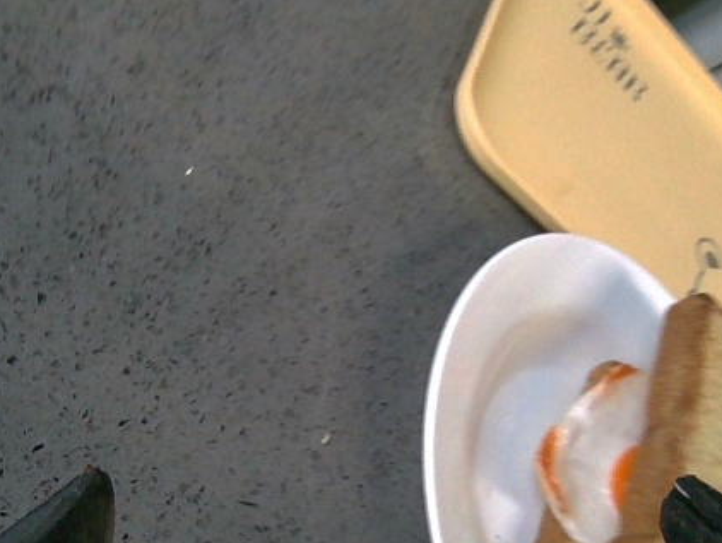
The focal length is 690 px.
**Question:** Would shifting the gripper slightly rightward, as seen by the camera, bring it nearer to the fried egg at [589, 451]?
(A) yes (B) no
**Answer:** A

**Question:** If this photo were mirrored left to right, would the fried egg at [589, 451] end up on the left half?
(A) no (B) yes
**Answer:** B

